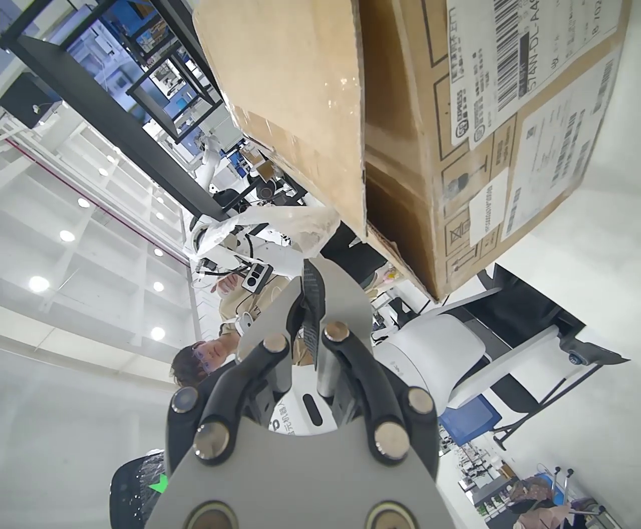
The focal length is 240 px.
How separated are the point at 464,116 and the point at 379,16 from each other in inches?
1.97

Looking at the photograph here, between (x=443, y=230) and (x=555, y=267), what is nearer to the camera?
(x=443, y=230)

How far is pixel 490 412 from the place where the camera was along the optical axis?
1.233m

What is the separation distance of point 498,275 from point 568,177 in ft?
2.049

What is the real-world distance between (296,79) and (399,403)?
133 millimetres

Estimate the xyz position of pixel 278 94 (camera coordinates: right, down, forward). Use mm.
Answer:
(-20, -97, 137)

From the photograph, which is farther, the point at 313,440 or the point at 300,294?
the point at 300,294

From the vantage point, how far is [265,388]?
7.5cm

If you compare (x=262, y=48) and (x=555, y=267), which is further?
(x=555, y=267)

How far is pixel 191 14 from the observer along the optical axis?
1.693ft

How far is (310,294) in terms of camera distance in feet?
0.347

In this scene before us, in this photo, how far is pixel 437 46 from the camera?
0.069 metres

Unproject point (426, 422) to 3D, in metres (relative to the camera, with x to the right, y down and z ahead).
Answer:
(0.030, 0.042, 0.061)

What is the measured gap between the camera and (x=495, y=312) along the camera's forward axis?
27.91 inches

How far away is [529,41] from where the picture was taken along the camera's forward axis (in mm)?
80

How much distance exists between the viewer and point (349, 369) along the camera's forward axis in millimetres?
74

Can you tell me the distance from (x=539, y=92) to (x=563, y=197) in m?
0.130
